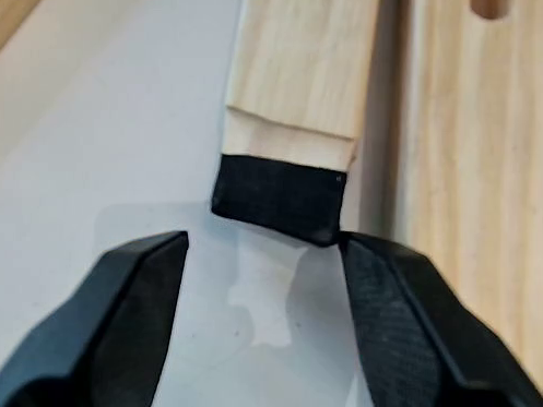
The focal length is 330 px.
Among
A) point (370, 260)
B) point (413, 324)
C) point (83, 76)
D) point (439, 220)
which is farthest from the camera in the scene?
point (83, 76)

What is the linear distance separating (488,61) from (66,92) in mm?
145

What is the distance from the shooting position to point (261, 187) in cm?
10.3

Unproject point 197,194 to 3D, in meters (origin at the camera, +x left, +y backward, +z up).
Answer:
(0.026, -0.117, 0.003)

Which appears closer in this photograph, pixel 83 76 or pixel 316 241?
pixel 316 241

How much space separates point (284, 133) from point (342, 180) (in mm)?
23

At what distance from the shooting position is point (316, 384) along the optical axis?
10.3cm

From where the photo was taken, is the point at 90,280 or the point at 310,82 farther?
the point at 310,82

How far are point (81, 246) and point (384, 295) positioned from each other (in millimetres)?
102

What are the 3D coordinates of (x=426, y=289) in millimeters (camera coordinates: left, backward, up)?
(-29, -63, -16)

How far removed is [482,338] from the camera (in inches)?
2.24

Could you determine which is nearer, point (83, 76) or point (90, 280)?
point (90, 280)

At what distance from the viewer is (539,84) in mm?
107

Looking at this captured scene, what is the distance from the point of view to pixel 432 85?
10.7cm

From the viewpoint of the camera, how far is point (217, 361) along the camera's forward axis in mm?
106

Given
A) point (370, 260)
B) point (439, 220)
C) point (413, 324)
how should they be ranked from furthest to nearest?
point (439, 220) > point (370, 260) > point (413, 324)

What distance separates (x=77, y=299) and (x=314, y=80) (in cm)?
8.9

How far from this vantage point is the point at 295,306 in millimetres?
109

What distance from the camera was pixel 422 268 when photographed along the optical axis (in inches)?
2.71

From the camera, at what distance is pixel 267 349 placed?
4.18 inches

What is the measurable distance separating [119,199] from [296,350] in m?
0.081

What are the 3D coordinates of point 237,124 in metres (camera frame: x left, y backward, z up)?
(0.011, -0.109, 0.025)

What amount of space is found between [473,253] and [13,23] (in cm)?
18.2
